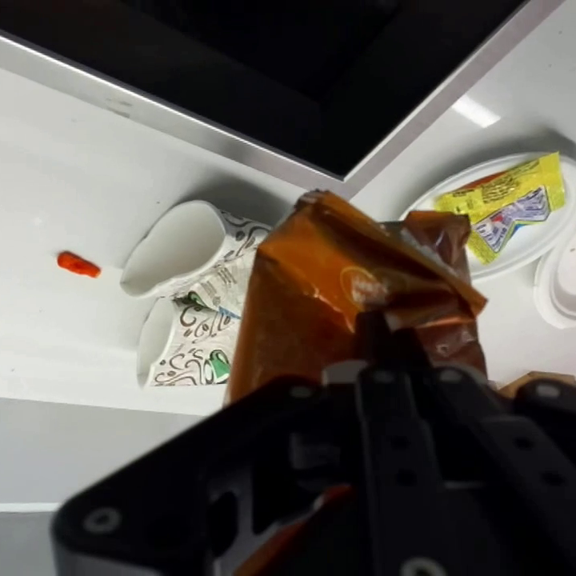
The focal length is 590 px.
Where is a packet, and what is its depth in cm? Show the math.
Position in the image: (294, 320)
Endpoints: (245, 300), (469, 274)
Span in pixels = √((469 - 245)² + (300 - 274)²) = 226 px
Actual span ≈ 6.5 cm
Depth = focal length × actual span / span in pixels = 590 × 6.5 / 226 = 17.0 cm
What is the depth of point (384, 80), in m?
0.330
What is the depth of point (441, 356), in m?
0.156
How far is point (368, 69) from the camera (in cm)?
32.2
